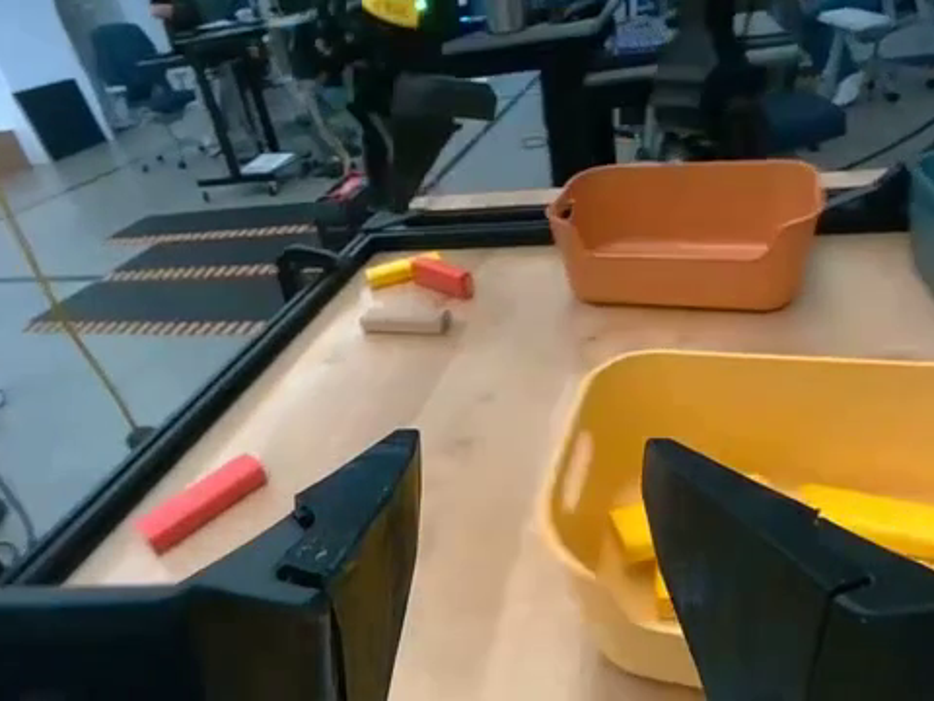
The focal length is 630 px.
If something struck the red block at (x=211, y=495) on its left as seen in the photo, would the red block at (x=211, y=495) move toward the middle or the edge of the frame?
The middle
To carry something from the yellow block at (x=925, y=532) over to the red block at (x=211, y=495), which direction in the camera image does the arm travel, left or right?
Left
